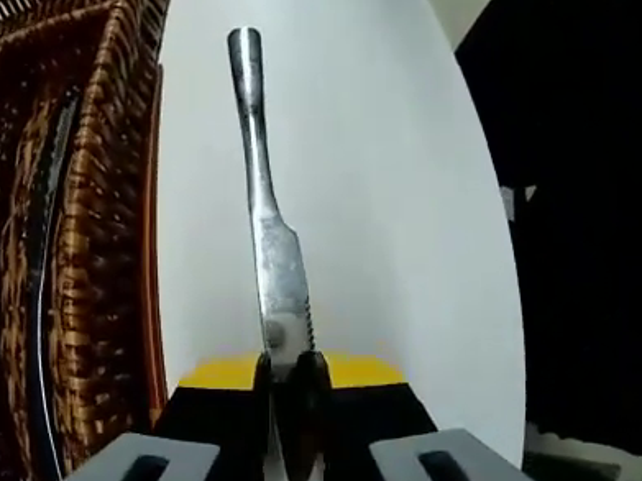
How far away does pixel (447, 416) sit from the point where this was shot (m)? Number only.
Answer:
0.140
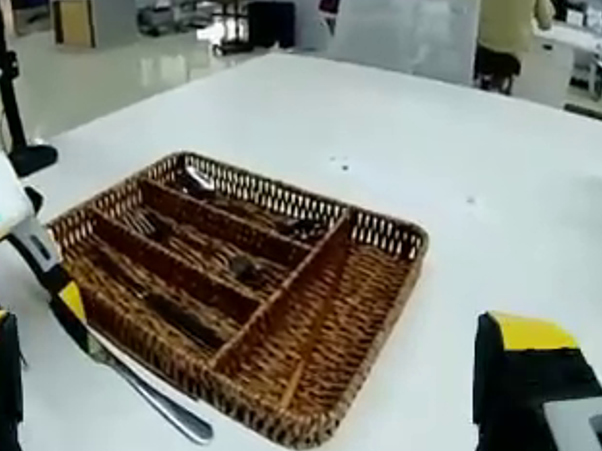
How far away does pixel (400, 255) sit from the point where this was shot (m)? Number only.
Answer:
0.458
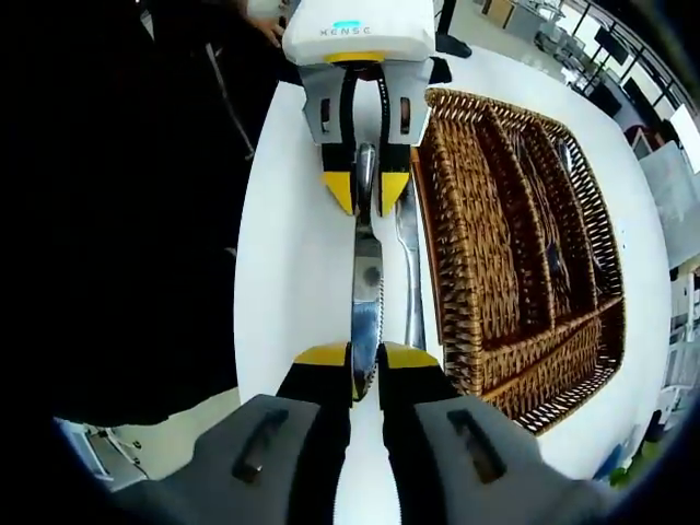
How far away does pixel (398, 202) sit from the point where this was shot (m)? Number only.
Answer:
0.211
